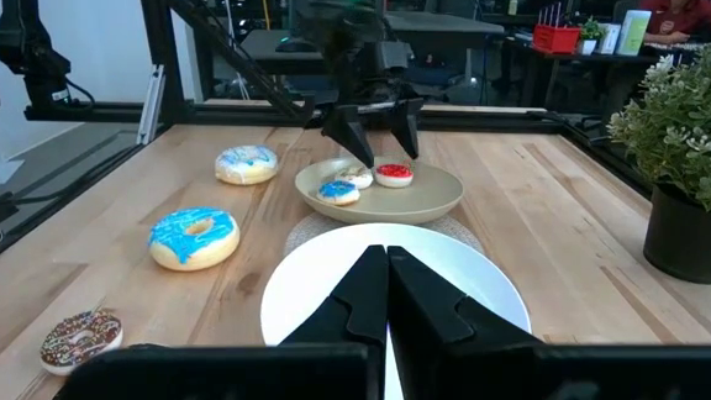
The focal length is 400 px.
Which is farther away in this picture, the spot at pixel column 94, row 10 or the spot at pixel column 130, row 242?

the spot at pixel column 94, row 10

Is the spot at pixel column 207, row 341 more distant from the camera than 29 inches?

no

Compared with the spot at pixel column 600, row 299, is the spot at pixel column 537, row 158 farther from the camera?

yes

